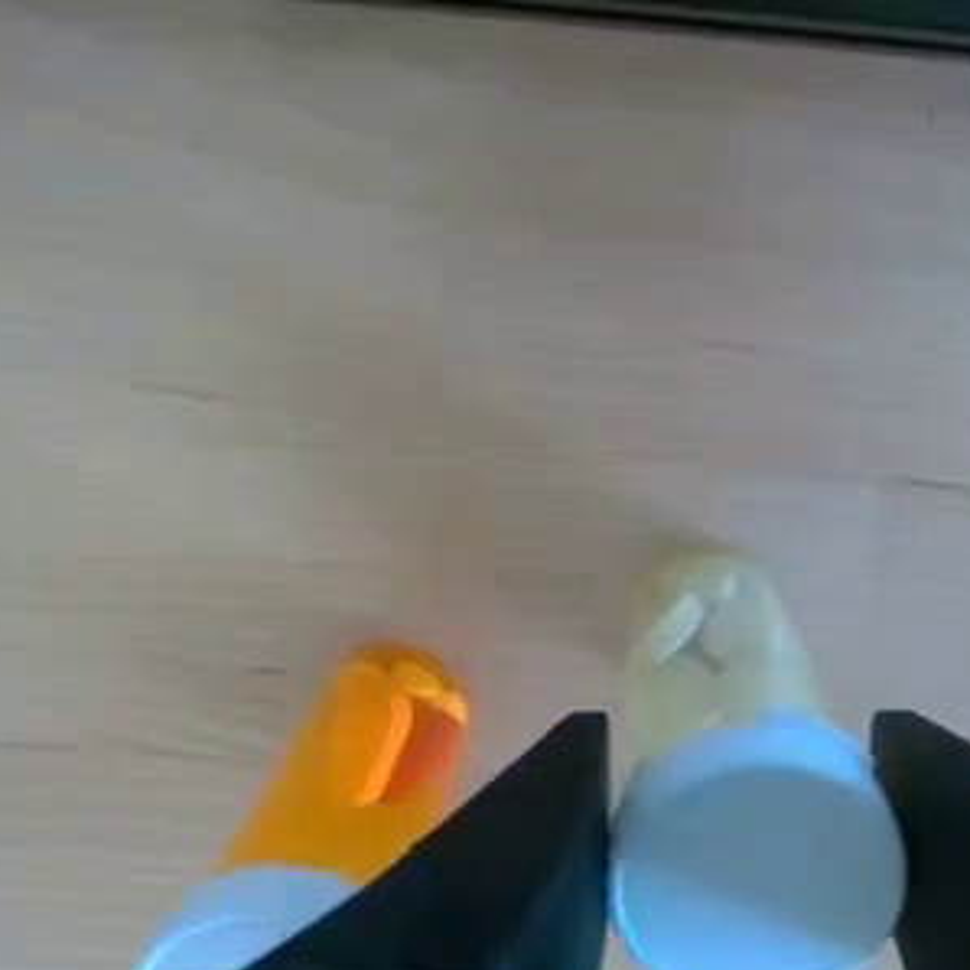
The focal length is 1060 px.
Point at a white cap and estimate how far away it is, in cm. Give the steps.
Pixel: (756, 890)
Opposite edges: (613, 901), (898, 833)
Size in the image = sqrt((898 - 613)^2 + (901 - 833)^2) = 293 px
Actual size: about 2.5 cm
Distance = focal length * actual size / size in the image = 1060 * 2.5 / 293 = 9.0 cm
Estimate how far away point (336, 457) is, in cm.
14.0
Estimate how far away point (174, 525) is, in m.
0.143
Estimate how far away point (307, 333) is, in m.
0.135
